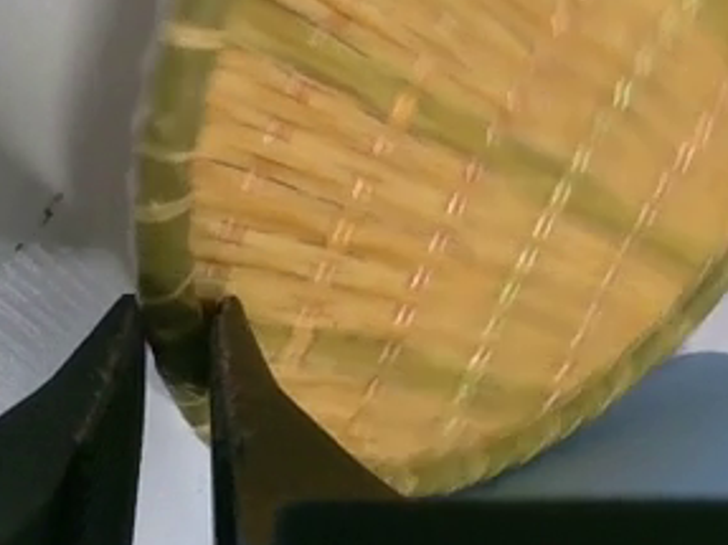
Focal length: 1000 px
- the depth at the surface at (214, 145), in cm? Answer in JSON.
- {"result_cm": 14.5}
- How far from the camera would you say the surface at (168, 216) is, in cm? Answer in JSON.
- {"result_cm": 14.1}
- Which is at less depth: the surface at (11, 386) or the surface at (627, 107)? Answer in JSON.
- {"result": "surface at (11, 386)"}
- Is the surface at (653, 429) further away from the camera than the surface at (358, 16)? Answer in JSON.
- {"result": true}
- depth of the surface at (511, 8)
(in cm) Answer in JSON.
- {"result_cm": 17.0}
